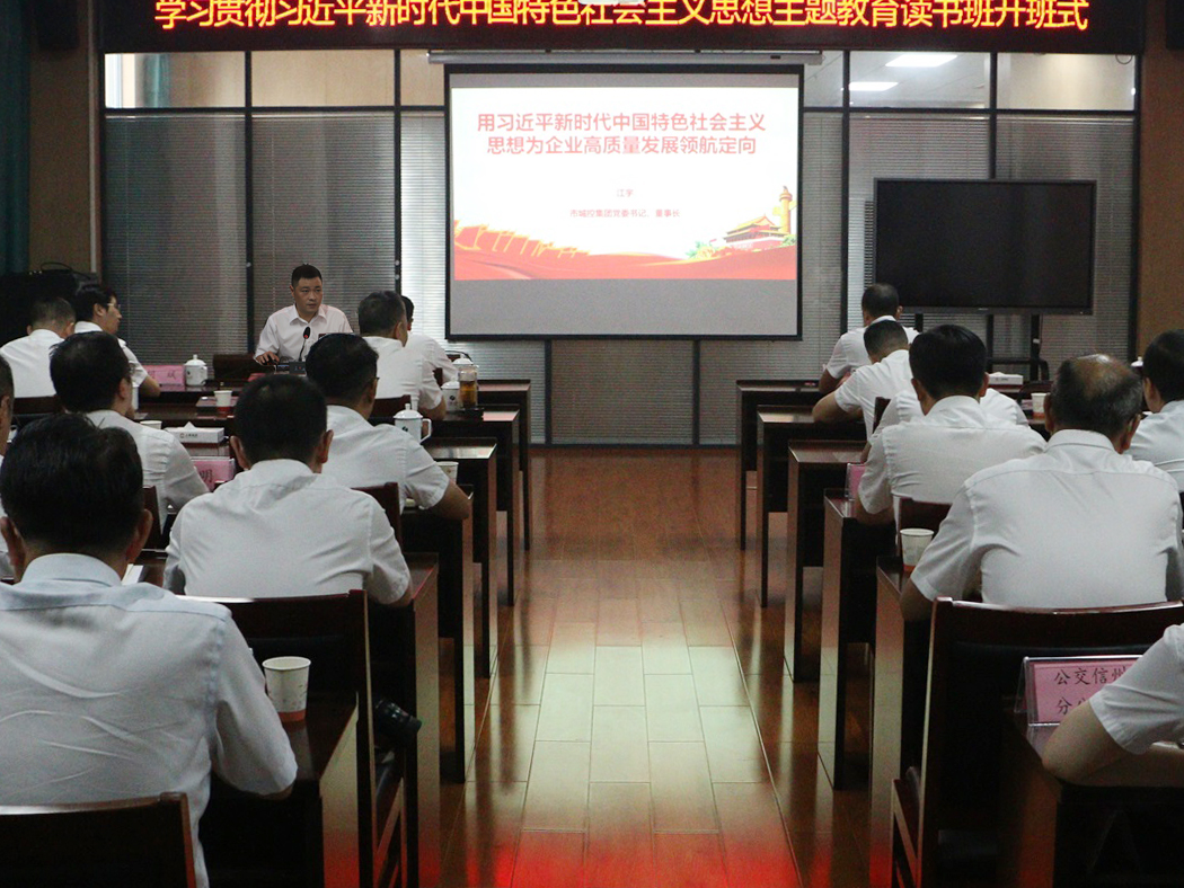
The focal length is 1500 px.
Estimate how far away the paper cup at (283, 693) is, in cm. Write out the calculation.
Opposite edges: (287, 655), (287, 723)
Actual size ≈ 9.6 cm
Apparent size = 723 - 655 = 68 px
Depth = focal length * actual size / apparent size = 1500 * 9.6 / 68 = 211.8 cm
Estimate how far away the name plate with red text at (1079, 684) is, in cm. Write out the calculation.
Opposite edges: (1023, 662), (1139, 658)
Actual size ≈ 16.4 cm
Apparent size = sqrt((1139 - 1023)^2 + (662 - 658)^2) = 116 px
Depth = focal length * actual size / apparent size = 1500 * 16.4 / 116 = 212.1 cm
